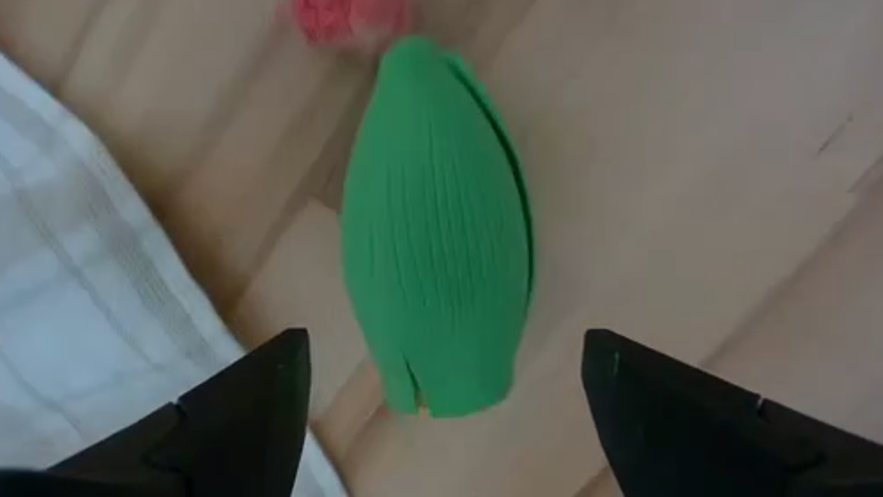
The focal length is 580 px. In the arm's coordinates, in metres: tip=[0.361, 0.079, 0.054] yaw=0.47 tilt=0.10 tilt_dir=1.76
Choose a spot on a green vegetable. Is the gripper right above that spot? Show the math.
Green vegetable: at (437, 246)
Where the gripper would land: (437, 316)
Offset right in the picture ≈ 0.000 m
Offset up in the picture ≈ 0.017 m
Picture right, in the arm's axes = (cos(yaw), sin(yaw)) = (cos(0.47), sin(0.47)) = (0.892, 0.453)
Picture up, in the arm's axes = (-sin(yaw), cos(yaw)) = (-0.453, 0.892)
Move = offset right · picture right + offset up · picture up = 0.000 · (0.892, 0.453) + 0.017 · (-0.453, 0.892) = (-0.008, 0.015) m
Target = tip + move = (0.361, 0.079) + (-0.008, 0.015) = (0.353, 0.094) m
Length of the move = √((-0.008)² + 0.015²) = 0.017 m
Lined up (within 0.02 m)? 0.017 < 0.02, so yes
